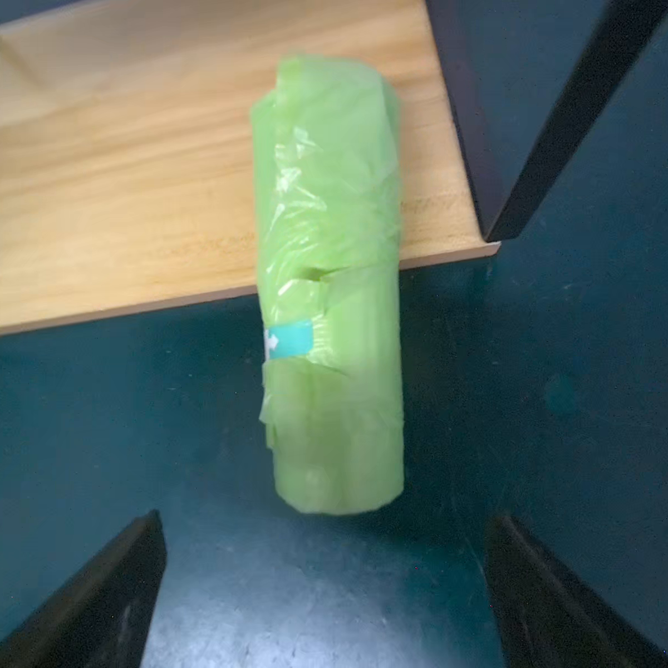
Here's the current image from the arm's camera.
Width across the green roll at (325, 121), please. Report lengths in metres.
0.047
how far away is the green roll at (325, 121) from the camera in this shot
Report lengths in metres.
0.129
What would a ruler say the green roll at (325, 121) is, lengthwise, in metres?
0.142
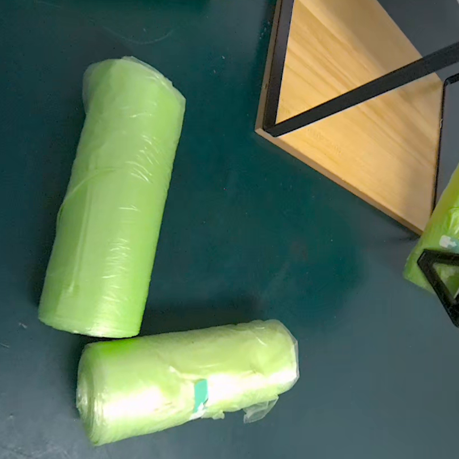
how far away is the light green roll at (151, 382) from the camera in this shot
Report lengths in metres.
0.208
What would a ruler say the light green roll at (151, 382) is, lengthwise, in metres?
0.138
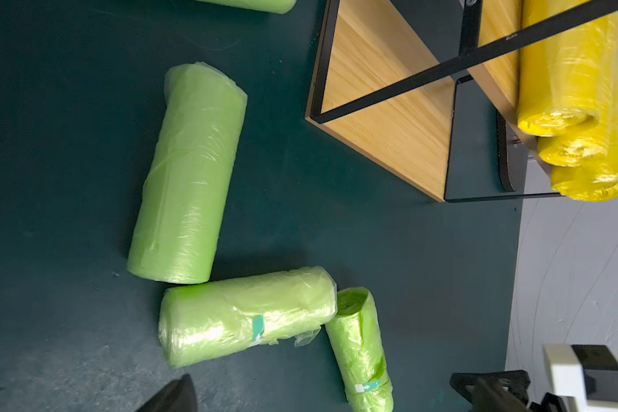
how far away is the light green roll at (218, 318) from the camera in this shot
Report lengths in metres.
0.204
